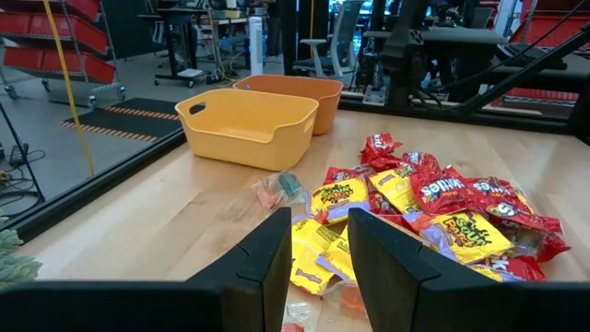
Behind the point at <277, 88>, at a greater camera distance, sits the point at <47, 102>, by 285.2 cm.
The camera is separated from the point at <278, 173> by 43.1 cm.
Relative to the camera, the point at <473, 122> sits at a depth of 66.6 cm.
